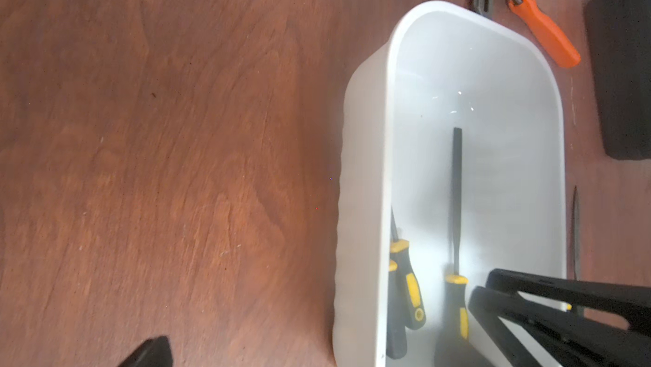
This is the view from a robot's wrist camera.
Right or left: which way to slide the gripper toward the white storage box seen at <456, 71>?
Right
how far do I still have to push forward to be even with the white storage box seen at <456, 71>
0.195 metres
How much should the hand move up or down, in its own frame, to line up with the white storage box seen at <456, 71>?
0.035 metres up
